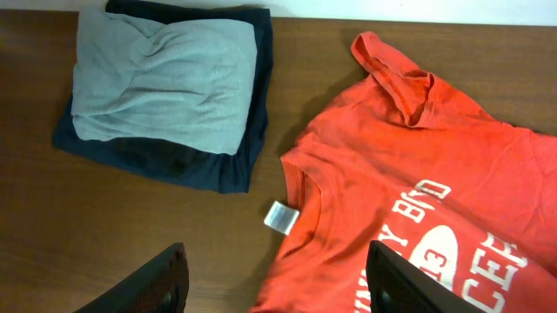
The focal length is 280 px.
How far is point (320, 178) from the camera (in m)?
0.385
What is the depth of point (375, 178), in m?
0.385
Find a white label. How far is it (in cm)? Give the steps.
Position in the image: (281, 217)
Endpoints: (269, 211), (293, 223)
Span in the image = √((293 - 269)² + (223 - 211)²) = 27 px
Physical span ≈ 3.7 cm
Distance from the camera = focal length · physical span / span in the image = 280 · 3.7 / 27 = 38.4 cm
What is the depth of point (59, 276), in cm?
39.8
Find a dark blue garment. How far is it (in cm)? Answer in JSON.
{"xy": [161, 160], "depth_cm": 36.2}
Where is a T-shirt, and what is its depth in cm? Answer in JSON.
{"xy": [419, 176], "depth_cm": 38.8}
